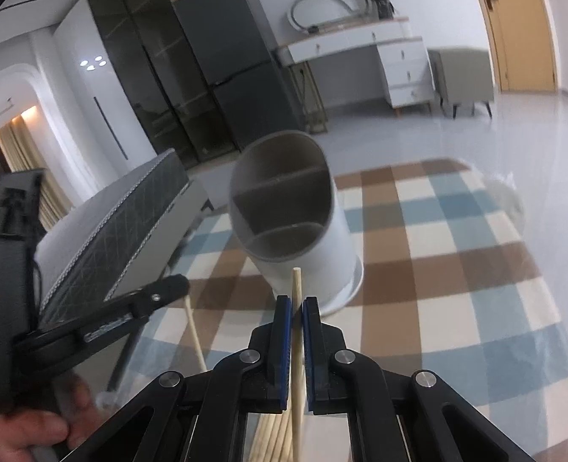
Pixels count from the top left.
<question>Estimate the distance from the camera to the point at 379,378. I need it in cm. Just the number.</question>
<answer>6.5</answer>
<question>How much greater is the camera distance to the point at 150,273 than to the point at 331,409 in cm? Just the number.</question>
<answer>81.5</answer>
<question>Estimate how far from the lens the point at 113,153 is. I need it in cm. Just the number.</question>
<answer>219.2</answer>
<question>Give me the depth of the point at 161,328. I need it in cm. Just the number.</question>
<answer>36.5</answer>
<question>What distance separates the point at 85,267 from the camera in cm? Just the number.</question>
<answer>63.1</answer>
